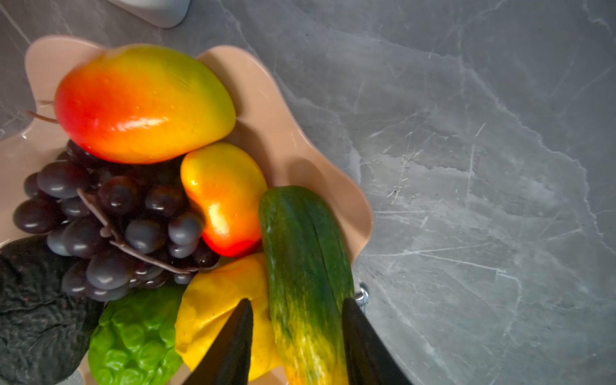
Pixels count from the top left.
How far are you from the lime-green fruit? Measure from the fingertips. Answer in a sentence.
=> The gap from the gripper tips to the lime-green fruit is around 11.6 cm.
